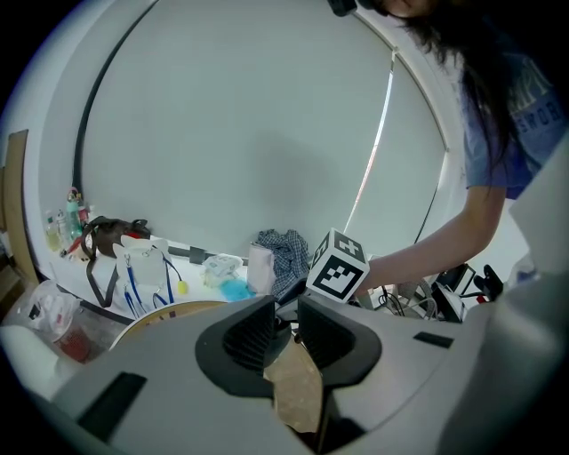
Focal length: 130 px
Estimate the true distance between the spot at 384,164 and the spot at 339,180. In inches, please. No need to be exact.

18 in.

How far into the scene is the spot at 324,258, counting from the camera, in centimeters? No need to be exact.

17 cm.

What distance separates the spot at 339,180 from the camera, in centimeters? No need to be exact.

70 cm.

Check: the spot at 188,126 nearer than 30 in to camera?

Yes.

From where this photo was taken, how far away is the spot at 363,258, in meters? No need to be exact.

0.17 m.

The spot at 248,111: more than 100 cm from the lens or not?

No.

